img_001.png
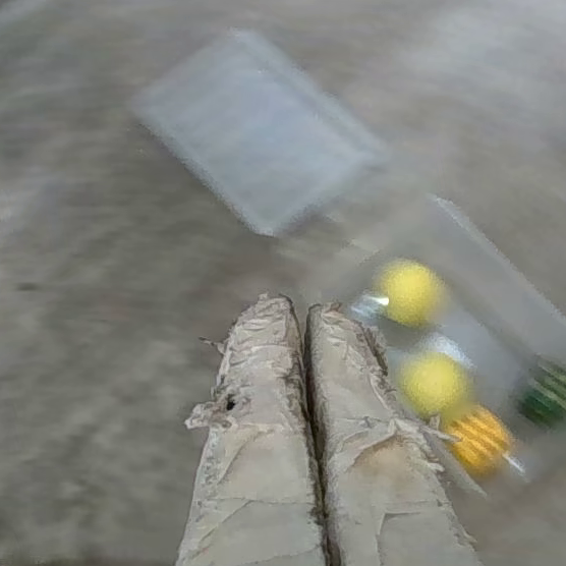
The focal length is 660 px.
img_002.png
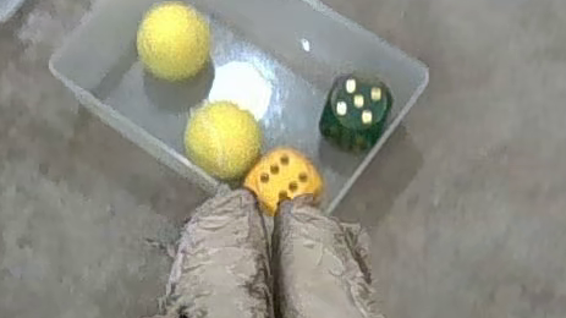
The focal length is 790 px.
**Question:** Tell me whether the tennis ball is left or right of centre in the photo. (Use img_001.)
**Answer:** right

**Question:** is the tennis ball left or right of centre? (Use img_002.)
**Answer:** left

